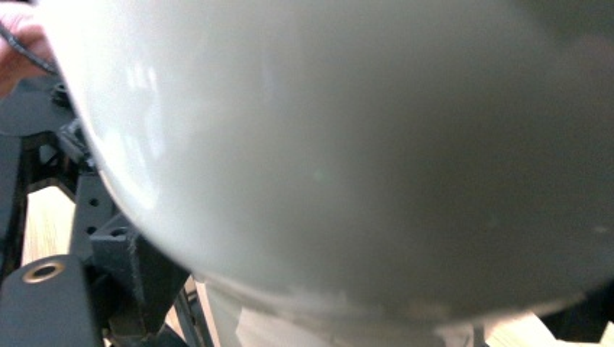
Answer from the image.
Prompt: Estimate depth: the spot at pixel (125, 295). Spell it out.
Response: Sixty-seven millimetres

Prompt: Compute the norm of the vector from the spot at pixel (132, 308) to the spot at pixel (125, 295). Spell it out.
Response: Three millimetres

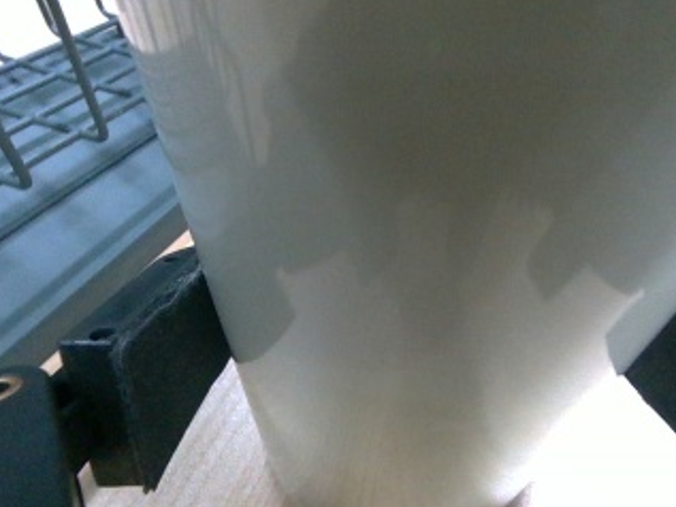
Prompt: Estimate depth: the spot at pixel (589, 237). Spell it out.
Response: Forty-six millimetres

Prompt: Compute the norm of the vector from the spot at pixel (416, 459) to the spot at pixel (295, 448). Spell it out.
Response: Twenty-three millimetres

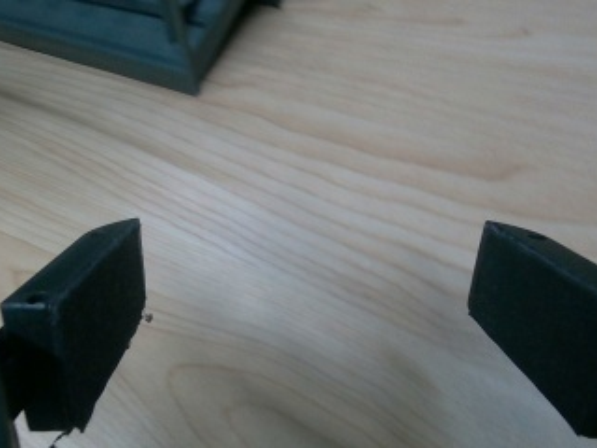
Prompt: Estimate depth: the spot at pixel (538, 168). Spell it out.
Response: One hundred sixty-six millimetres

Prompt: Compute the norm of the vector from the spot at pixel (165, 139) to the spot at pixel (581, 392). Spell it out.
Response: One hundred seventy-three millimetres

